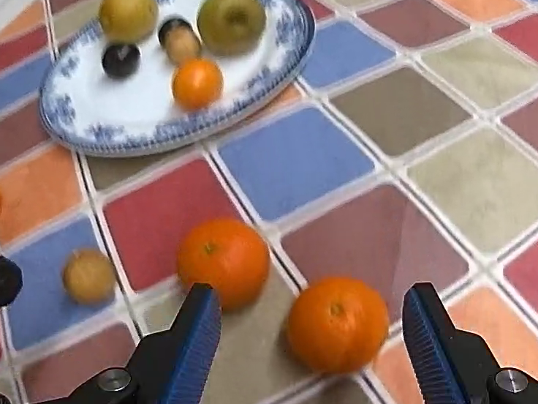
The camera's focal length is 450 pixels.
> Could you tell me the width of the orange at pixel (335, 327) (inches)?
That'd be about 1.5 inches.
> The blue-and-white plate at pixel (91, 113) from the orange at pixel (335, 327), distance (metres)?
Somewhere around 0.231 metres.
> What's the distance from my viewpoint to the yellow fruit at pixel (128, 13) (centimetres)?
It's 31.9 centimetres away.
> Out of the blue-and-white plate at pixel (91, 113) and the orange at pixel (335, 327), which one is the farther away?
The blue-and-white plate is the more distant one.
